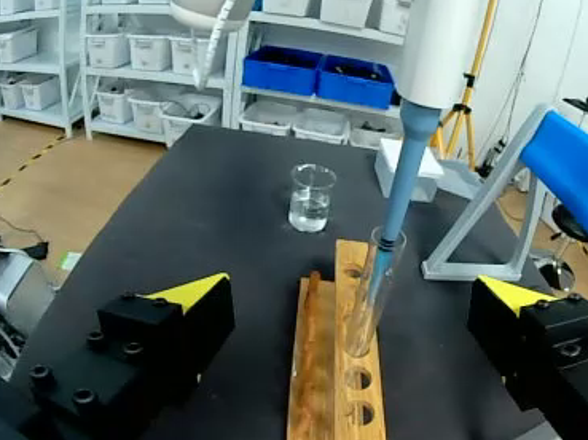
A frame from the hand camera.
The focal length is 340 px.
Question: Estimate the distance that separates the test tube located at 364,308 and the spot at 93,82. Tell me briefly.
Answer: 8.9 ft or so.

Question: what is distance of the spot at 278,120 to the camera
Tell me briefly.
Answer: Approximately 6.5 ft.

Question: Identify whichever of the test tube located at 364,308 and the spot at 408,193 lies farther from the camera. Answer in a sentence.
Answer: The test tube located at 364,308 sits farther back.

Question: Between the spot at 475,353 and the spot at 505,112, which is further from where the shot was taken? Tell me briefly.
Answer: Probably the spot at 505,112.

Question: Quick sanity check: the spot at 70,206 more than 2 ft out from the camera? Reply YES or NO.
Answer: YES

